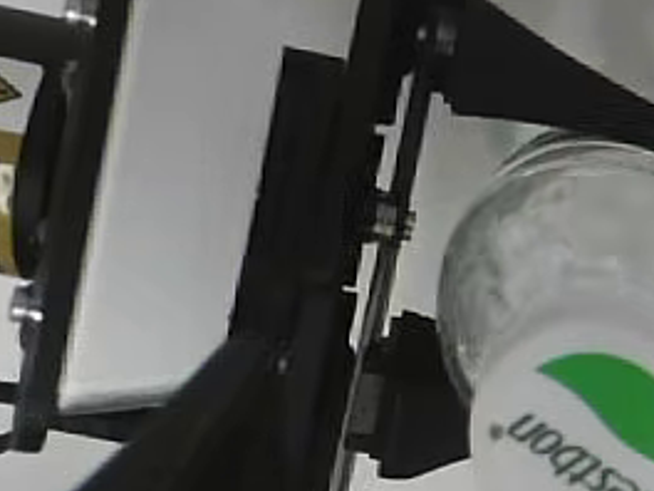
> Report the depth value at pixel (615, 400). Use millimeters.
Roughly 154 mm.
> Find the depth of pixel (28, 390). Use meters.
Maybe 0.201 m.
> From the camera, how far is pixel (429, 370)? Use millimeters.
That's 282 mm.
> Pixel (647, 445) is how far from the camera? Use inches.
It's 6.1 in away.
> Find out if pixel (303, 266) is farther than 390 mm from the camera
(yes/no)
no
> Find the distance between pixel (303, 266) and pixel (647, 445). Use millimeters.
Roughly 108 mm in a straight line.
